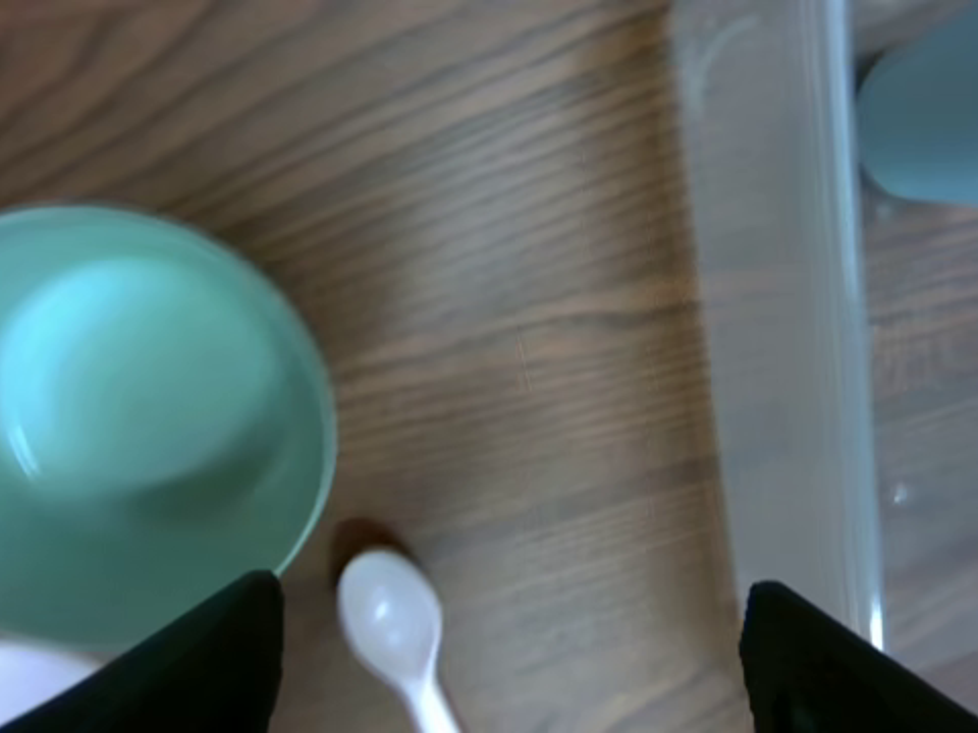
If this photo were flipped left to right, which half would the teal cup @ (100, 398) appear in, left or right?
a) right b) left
a
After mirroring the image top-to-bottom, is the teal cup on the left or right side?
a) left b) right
a
